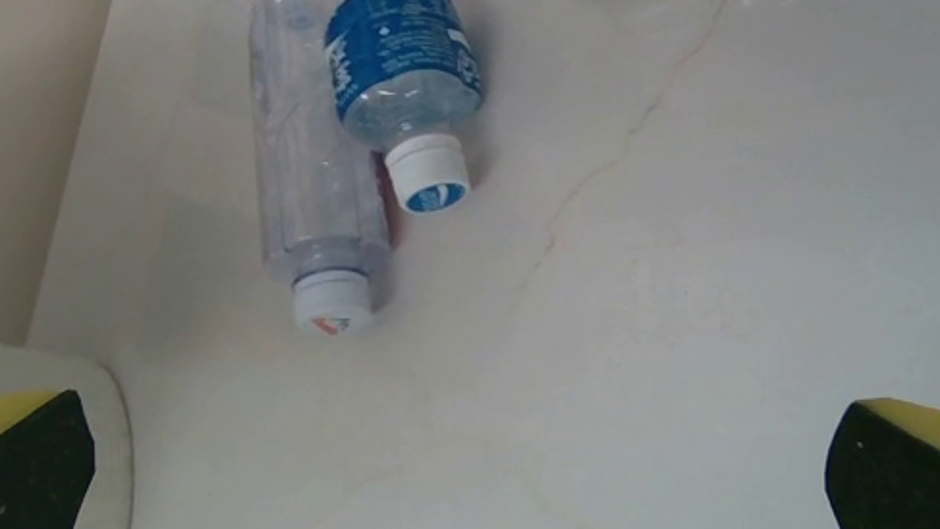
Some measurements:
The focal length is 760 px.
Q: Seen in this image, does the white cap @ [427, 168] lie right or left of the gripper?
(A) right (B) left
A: B
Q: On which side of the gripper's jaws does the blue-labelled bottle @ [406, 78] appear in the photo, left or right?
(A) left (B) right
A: A
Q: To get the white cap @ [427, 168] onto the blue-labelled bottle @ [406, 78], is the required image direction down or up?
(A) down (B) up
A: B
